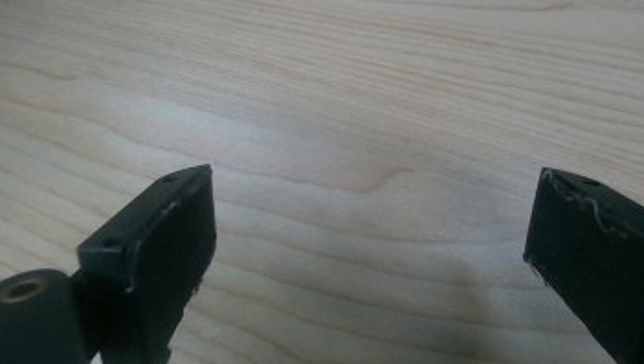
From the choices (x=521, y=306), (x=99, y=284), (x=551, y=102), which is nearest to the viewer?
(x=99, y=284)

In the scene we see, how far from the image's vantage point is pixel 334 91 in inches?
5.92

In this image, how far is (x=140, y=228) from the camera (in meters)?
0.069

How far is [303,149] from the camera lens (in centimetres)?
14.1

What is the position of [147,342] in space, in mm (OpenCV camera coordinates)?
(-30, 27, 69)

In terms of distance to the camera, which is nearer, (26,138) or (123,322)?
(123,322)

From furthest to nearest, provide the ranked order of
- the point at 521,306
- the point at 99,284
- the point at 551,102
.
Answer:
the point at 551,102, the point at 521,306, the point at 99,284

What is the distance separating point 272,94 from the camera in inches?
5.96

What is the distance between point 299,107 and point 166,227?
84 mm

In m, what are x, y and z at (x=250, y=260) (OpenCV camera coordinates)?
(-0.022, 0.024, 0.125)

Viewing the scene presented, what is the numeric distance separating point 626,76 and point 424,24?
7.8 cm

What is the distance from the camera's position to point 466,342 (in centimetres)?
11.2

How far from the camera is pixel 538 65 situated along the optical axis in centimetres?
15.0

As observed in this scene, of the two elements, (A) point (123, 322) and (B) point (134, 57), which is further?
(B) point (134, 57)

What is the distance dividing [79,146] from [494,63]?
0.159 meters

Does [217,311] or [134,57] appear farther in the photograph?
[134,57]

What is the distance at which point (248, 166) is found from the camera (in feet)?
0.456

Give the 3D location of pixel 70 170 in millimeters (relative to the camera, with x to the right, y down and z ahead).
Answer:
(-89, -4, 143)

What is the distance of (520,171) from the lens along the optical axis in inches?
5.21

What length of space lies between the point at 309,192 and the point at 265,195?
0.015 meters

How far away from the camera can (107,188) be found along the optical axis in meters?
0.139

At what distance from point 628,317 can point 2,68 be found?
21.9 cm

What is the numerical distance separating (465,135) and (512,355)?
0.071 metres
